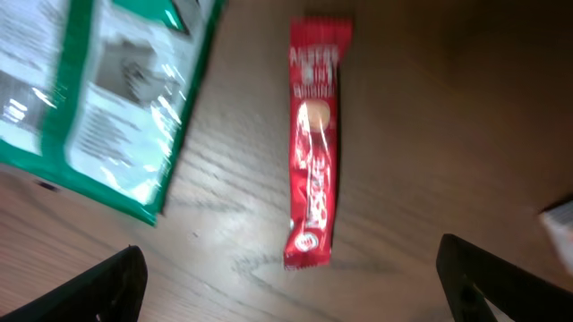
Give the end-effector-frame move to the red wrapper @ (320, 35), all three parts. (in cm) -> Along the gripper's own axes, the red wrapper is offset from the fingertips by 1.9 cm right, 6.7 cm up and 9.6 cm forward.
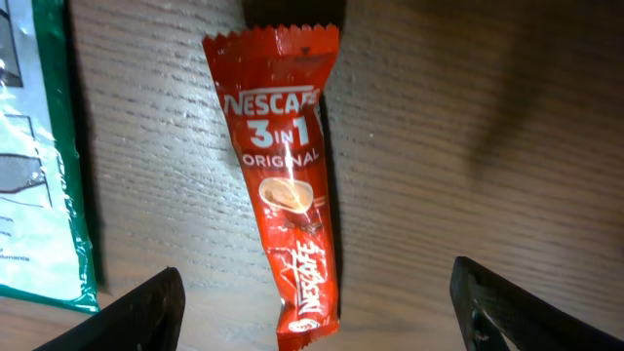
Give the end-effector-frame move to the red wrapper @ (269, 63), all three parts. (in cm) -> Along the gripper's own axes, the red wrapper is offset from the fingertips by 1.0 cm left, 6.3 cm up and 0.9 cm forward.
